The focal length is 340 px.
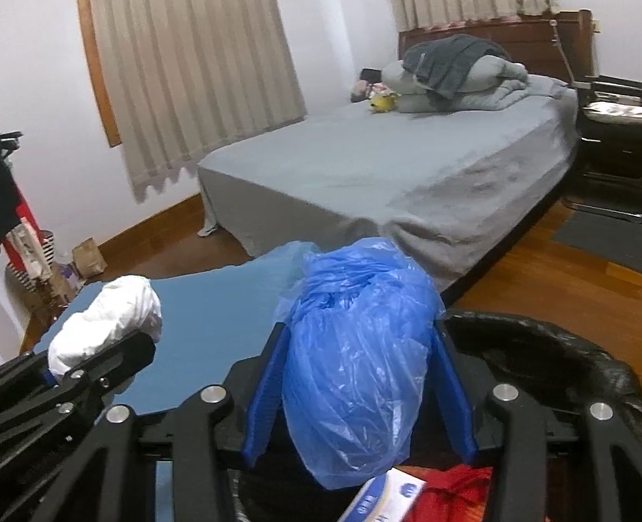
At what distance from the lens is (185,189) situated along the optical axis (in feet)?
8.197

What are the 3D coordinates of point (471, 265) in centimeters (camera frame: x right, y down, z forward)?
(46.7, 1.8, 98.0)

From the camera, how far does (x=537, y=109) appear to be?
4.063 ft

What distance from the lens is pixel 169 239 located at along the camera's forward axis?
2.351 meters

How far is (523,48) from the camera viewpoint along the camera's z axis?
1695 mm

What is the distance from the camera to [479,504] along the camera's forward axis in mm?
244

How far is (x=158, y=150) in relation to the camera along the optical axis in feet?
7.287

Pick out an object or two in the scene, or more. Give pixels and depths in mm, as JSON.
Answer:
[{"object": "white wad", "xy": [106, 326], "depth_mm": 137}, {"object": "blue-and-white box", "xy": [378, 511], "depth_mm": 266}, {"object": "crumpled blue plastic bag", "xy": [358, 362], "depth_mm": 94}]

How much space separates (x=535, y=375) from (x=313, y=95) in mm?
3077

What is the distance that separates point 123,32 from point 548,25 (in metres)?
2.977

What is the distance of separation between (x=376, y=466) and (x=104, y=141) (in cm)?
268.7

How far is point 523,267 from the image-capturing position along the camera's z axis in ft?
3.523

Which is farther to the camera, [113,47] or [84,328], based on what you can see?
[113,47]

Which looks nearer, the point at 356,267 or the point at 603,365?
the point at 356,267

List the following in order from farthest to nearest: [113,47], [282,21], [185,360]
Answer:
[282,21]
[113,47]
[185,360]

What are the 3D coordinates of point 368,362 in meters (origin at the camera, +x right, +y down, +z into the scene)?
(0.013, 0.029, 0.093)

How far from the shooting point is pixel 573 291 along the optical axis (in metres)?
0.894

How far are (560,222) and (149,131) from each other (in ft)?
8.640
